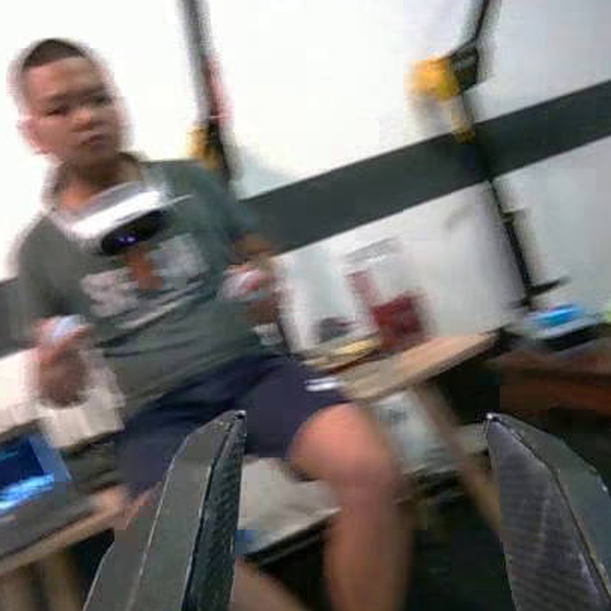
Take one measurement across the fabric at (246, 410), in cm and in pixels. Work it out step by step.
Real span ≈ 37.0 cm
Opposite edges: (119, 444), (339, 387)
Span in pixels = √((339 - 119)² + (444 - 387)²) = 227 px
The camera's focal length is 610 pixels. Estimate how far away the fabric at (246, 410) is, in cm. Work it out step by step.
Depth = focal length · real span / span in pixels = 610 · 37.0 / 227 = 99.4 cm
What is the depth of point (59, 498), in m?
1.036
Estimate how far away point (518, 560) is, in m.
0.095
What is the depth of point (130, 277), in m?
1.035
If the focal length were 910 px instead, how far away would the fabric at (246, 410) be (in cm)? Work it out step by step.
Depth = focal length · real span / span in pixels = 910 · 37.0 / 227 = 148.3 cm
